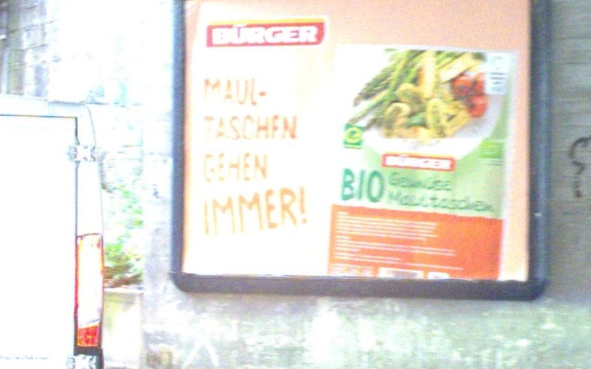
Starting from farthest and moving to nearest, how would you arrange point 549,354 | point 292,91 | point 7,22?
point 7,22 → point 292,91 → point 549,354

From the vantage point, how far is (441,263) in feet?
66.6

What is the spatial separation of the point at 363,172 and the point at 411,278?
1058 millimetres

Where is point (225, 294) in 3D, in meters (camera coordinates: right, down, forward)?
(-0.64, 1.01, 21.49)

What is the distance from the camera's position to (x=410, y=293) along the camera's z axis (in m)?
20.4

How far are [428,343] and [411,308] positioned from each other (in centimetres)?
34

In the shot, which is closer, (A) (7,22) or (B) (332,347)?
(B) (332,347)

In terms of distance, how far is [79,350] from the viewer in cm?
1202

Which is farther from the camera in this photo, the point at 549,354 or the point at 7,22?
the point at 7,22

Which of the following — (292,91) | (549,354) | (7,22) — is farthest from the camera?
(7,22)

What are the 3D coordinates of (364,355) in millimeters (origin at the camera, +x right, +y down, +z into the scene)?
(615, 1512, 20766)

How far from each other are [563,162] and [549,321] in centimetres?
137

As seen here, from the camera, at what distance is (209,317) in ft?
71.2

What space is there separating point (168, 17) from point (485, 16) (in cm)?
557

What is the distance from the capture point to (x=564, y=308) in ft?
64.6

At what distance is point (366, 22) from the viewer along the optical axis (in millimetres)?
20717

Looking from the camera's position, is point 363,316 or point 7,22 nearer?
point 363,316

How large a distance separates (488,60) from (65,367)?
8808mm

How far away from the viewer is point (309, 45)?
21035 millimetres

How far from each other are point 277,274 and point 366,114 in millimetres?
1709

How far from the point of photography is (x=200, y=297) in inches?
857

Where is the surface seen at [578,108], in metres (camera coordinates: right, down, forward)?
(2.39, -0.64, 19.68)

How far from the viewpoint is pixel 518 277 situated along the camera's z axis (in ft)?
65.3
